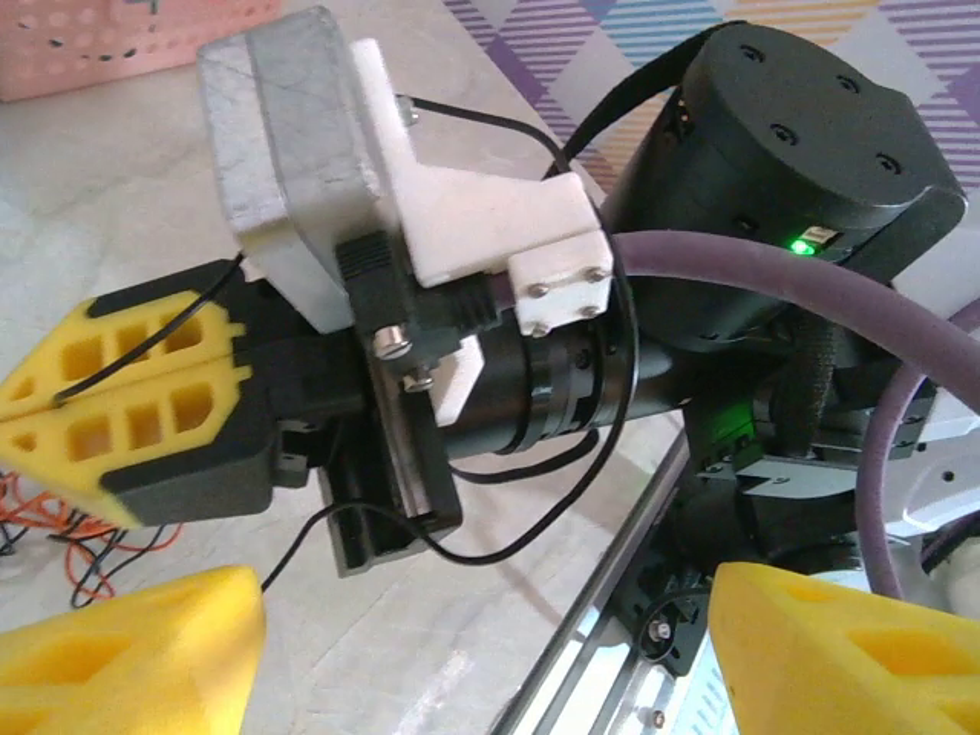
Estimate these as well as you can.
Which horizontal and vertical shift centers the end effector on the pink basket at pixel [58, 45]? 22.1 cm to the left, 8.8 cm up
Quick check: fingertips to the pink basket, along the approach axis, how far? ~28.7 cm
